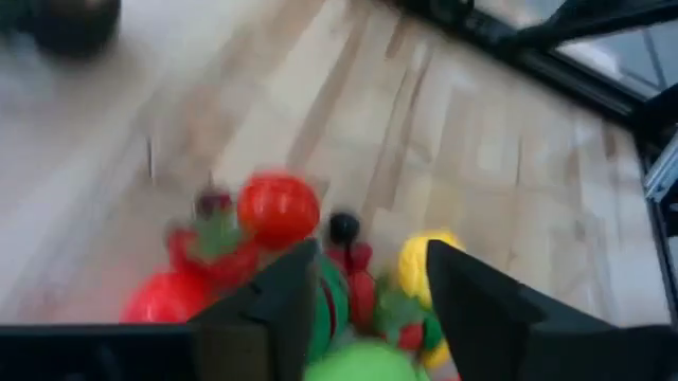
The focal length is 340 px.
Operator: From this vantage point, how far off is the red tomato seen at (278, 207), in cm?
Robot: 20.8cm
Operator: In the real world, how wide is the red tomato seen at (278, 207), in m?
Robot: 0.051m
